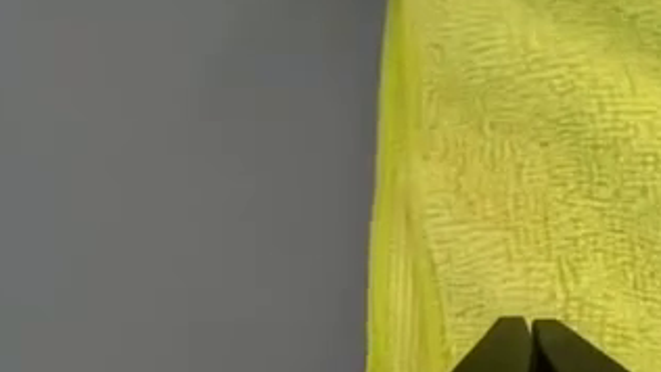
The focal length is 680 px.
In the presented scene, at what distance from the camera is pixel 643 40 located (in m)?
0.138

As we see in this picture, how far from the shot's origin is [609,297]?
0.129 metres

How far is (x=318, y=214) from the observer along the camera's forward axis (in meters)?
0.184

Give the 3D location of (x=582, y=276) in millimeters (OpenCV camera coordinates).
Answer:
(52, 19, 132)

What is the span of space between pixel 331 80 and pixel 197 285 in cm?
6.8

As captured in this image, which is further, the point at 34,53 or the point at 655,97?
the point at 34,53

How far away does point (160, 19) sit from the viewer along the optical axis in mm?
234

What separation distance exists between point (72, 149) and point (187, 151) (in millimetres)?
40

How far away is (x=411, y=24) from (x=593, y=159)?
0.056 m

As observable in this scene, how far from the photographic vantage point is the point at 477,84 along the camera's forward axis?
153mm

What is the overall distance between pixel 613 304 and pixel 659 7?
0.064m

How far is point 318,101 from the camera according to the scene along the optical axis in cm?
19.9

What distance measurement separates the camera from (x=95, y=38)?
0.789 ft

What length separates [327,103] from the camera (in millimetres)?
198

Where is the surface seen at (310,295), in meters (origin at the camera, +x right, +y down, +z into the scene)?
(-0.004, 0.028, 0.174)

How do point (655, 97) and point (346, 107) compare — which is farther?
point (346, 107)

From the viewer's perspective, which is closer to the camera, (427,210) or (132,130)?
(427,210)

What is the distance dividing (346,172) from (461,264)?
2.14 inches

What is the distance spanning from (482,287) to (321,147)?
2.79 inches

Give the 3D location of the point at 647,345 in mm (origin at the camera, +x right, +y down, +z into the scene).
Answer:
(62, 31, 123)

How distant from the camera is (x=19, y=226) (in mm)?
218
